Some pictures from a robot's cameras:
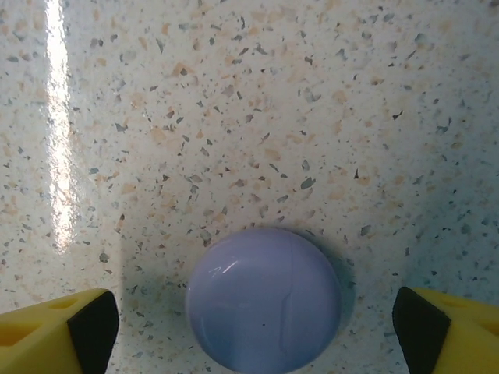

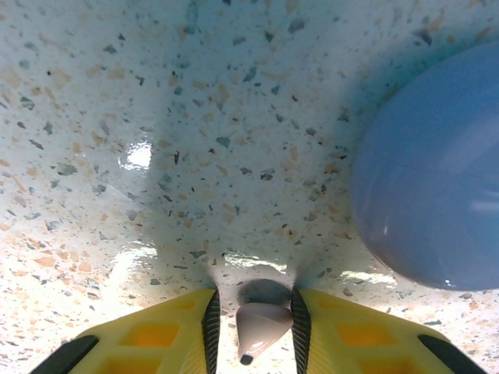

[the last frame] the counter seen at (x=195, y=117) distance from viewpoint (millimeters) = 62
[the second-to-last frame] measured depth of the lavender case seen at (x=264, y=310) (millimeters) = 89
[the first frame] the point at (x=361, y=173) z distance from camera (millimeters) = 98
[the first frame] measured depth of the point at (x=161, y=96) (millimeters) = 91
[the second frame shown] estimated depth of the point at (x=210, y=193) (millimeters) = 72
